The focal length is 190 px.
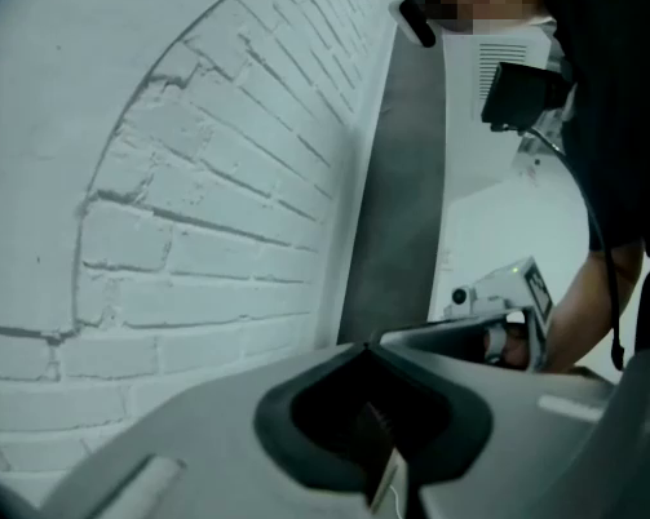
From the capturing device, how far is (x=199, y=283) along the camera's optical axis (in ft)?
0.750

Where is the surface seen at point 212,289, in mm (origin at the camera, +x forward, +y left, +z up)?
(244, 148, -40)

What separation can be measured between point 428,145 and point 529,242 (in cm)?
319.2

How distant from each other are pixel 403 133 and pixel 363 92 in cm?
17.0

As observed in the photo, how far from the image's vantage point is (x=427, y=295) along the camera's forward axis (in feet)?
1.172

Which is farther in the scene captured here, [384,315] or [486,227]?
[486,227]

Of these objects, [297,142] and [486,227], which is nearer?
[297,142]

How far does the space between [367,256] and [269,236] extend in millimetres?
233

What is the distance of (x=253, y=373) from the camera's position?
0.074m

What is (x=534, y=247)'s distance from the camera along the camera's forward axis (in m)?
1.913

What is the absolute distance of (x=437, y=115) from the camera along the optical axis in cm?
37.2

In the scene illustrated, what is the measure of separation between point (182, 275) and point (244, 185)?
13.9 centimetres

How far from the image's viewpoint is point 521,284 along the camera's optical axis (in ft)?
0.351

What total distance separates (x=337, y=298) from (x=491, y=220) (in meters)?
3.259

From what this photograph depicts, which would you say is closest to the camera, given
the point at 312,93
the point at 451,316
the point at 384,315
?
the point at 451,316

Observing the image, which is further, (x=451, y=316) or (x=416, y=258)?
(x=416, y=258)

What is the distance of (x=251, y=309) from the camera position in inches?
11.86

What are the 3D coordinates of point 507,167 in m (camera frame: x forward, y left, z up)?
(1.818, -2.464, 1.276)

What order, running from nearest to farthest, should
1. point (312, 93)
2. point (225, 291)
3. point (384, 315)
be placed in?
1. point (225, 291)
2. point (312, 93)
3. point (384, 315)

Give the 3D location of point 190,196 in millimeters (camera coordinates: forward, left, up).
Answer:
(199, 155, 69)

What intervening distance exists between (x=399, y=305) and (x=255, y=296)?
28.2 centimetres

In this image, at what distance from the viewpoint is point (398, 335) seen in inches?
4.23

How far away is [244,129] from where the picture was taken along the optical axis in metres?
0.229
